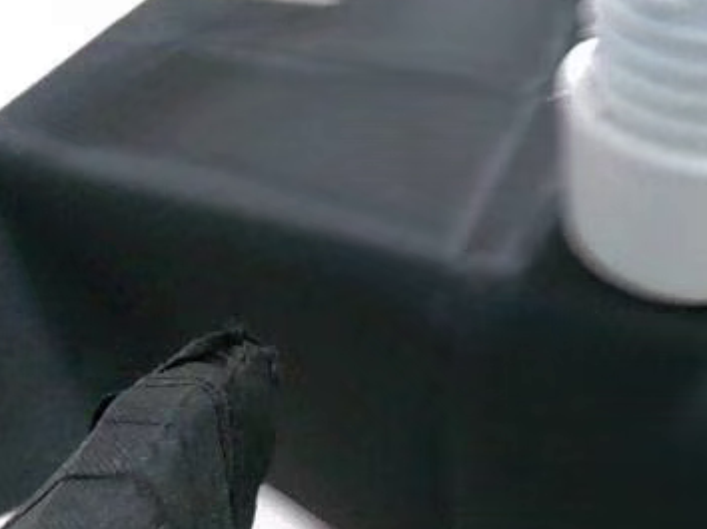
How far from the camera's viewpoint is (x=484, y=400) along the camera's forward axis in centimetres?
16.8

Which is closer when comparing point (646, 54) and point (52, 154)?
point (646, 54)

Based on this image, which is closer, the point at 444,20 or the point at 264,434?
the point at 264,434

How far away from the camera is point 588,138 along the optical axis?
5.55 inches

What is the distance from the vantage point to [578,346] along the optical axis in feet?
0.510

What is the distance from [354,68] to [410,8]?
34mm

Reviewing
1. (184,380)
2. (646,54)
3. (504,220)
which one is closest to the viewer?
(184,380)

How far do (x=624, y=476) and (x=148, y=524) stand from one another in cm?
11.8

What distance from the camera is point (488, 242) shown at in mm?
169

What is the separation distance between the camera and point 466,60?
21.5 cm

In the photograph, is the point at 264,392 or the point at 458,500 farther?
the point at 458,500

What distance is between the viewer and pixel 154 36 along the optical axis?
9.59 inches

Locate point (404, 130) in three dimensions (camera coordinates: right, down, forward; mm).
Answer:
(13, -32, 197)

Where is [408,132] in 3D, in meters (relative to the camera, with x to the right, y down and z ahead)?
(0.014, -0.032, 0.196)

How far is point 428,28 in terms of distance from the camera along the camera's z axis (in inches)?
8.99

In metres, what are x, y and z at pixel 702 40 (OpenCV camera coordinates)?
(0.051, -0.033, 0.114)

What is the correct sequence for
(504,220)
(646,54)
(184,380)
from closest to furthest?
(184,380) → (646,54) → (504,220)

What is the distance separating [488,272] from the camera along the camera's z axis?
165 mm

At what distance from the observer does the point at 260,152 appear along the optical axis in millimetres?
198

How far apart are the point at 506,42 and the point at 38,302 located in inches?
5.66

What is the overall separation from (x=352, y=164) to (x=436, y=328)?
47 millimetres

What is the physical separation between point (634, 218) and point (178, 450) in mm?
98

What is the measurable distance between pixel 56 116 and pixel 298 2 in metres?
0.077
